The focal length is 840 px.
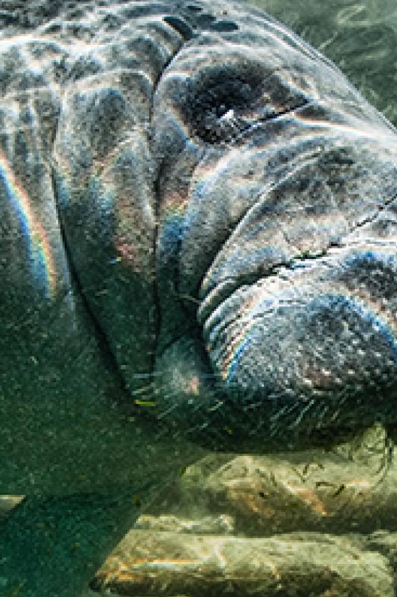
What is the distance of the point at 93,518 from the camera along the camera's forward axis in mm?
3799

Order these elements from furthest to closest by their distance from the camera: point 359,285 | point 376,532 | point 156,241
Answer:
point 376,532 > point 156,241 > point 359,285

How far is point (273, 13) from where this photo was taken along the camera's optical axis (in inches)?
487

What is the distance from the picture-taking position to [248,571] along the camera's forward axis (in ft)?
17.7

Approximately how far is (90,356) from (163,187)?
638mm

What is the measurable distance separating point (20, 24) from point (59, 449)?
1.63 m

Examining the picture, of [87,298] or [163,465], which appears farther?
[163,465]

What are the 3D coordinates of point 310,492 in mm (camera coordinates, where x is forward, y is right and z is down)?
(6882, 911, 1554)

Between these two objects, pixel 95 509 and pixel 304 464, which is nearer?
pixel 95 509

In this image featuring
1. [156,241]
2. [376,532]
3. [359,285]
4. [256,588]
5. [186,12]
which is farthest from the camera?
[376,532]

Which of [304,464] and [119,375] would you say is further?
[304,464]

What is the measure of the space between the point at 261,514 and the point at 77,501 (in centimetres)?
302

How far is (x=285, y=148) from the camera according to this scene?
261cm

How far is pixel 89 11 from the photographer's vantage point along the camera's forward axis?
329 cm

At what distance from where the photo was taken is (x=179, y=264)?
8.78 ft

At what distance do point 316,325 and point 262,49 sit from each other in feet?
4.55

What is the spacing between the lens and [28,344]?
9.69ft

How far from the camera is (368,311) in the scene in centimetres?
211

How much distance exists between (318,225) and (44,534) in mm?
2181

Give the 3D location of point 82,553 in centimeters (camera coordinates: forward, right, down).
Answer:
(382, -49, 109)

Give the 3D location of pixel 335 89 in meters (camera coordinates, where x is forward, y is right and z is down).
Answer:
(3.08, 0.52, -0.79)

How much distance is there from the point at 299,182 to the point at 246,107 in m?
0.53

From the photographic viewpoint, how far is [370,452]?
2751mm
